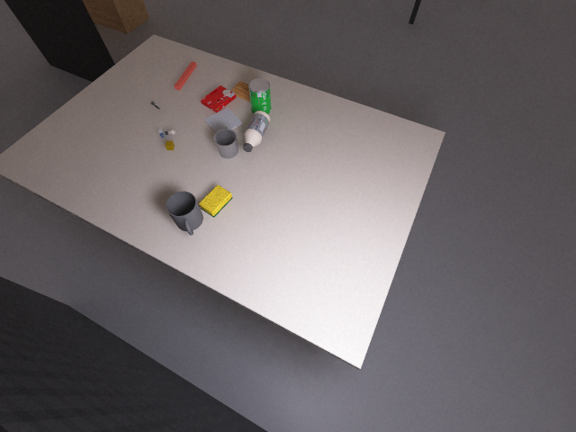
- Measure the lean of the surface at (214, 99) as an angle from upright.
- About 89°
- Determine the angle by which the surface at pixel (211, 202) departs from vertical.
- About 90°
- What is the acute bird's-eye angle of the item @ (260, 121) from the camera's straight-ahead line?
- About 16°
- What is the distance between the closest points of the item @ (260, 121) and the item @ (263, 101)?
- About 3 cm
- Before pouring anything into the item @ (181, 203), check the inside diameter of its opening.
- About 8 cm
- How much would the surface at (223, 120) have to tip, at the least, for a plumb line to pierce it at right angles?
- About 0°
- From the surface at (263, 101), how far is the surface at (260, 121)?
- About 9 cm
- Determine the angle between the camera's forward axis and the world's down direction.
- About 30°
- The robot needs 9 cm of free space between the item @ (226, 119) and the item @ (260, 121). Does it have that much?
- No
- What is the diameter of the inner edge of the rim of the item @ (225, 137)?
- About 7 cm
